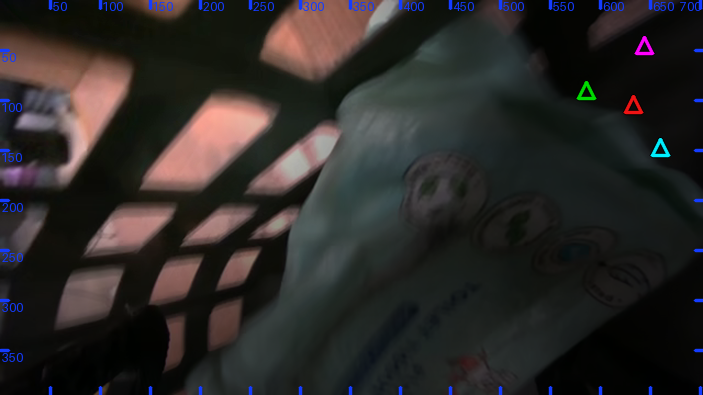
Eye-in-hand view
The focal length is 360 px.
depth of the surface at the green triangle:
3.5 inches
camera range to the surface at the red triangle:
3.3 inches
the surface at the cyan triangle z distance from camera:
3.3 inches
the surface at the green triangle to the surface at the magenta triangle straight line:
0.6 inches
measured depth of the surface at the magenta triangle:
3.2 inches
